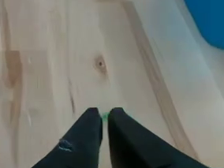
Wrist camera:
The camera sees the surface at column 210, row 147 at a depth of 188 millimeters.
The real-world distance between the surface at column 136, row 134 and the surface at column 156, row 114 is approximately 113 millimeters.
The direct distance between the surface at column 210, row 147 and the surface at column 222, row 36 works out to 95 millimeters.
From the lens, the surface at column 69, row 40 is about 206 millimeters away.
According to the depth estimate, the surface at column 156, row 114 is 191 millimeters from the camera.
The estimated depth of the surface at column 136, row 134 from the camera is 81 millimeters.
